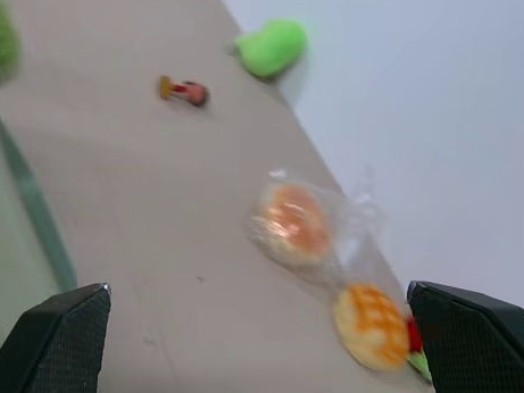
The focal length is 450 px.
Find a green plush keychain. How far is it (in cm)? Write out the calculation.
Location: (269, 50)
Endpoints: (243, 63), (304, 31)
Size in the image = sqrt((304 - 243)^2 + (63 - 31)^2) = 69 px
Physical size: about 10.2 cm
Depth = focal length * physical size / size in the image = 450 * 10.2 / 69 = 66.5 cm
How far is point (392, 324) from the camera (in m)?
0.453
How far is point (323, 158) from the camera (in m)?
0.659
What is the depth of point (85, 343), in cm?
8.7
